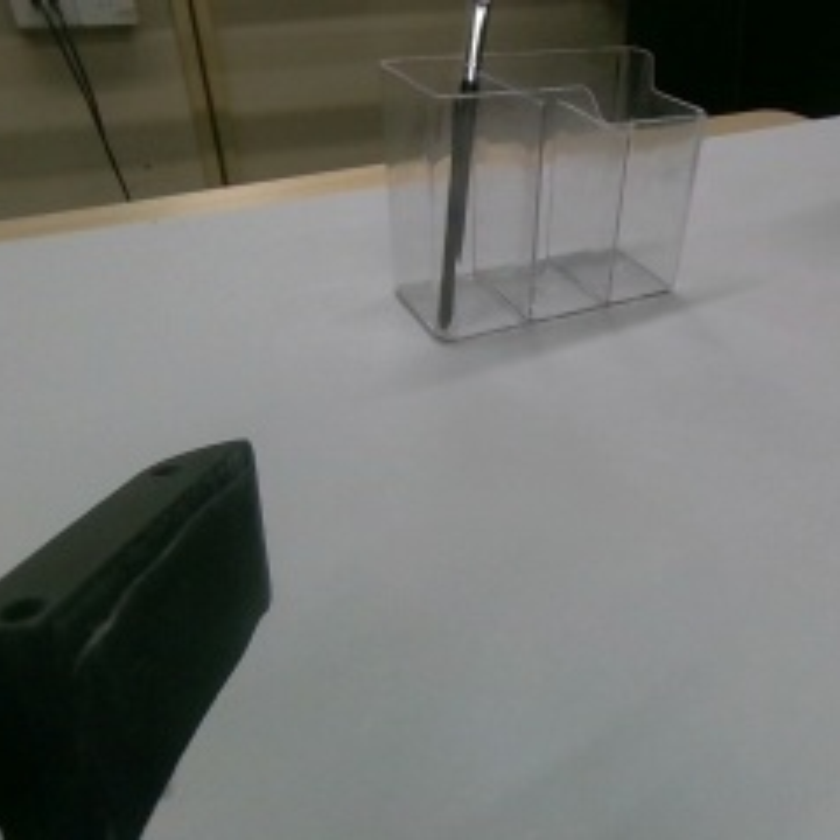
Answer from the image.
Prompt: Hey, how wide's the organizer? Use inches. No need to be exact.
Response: 5

